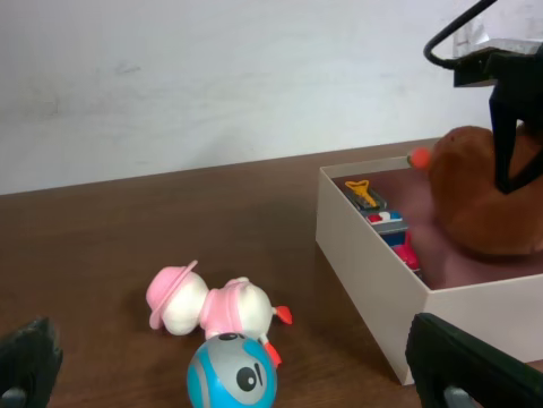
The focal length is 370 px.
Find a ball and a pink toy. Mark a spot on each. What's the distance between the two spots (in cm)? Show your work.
Ball: pixel (231, 368), depth ≈ 22.0 cm
Pink toy: pixel (231, 309), depth ≈ 28.4 cm
Offset in the image plane ≈ 1.7 cm
Depth offset = 28.4 − 22.0 = 6.4 cm
Straight-line distance = √(offset in the image plane² + depth offset²) = √(1.7² + 6.4²) = 6.6 cm
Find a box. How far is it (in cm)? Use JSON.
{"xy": [525, 309], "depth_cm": 24.4}
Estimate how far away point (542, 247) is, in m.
0.292
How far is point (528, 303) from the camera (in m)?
0.241
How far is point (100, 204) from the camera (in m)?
0.544
